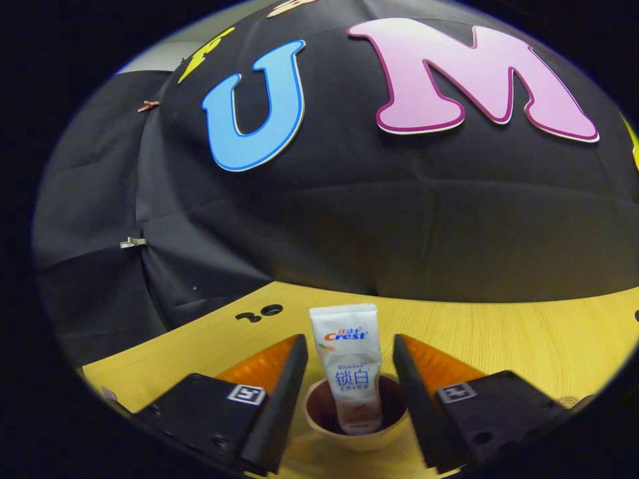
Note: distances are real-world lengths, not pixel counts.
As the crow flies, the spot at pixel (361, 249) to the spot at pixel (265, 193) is 0.231 m.
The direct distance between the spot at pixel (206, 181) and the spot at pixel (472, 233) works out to 0.612 m.
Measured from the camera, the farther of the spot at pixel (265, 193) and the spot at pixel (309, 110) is the spot at pixel (265, 193).
